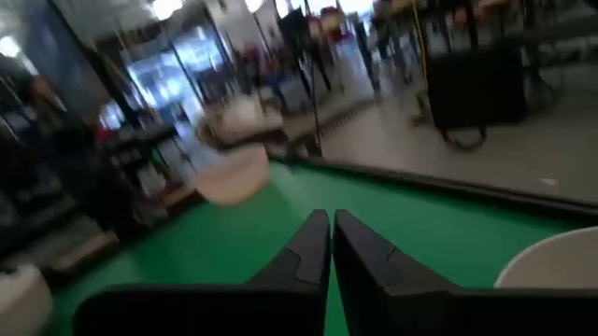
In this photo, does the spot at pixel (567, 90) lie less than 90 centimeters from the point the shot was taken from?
nope
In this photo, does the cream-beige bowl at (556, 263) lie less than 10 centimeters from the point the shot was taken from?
nope
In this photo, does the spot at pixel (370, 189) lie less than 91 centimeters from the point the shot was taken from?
yep
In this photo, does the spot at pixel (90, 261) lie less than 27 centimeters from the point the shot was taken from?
nope
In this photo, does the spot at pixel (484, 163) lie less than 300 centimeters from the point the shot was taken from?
yep
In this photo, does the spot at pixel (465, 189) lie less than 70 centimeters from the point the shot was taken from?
yep
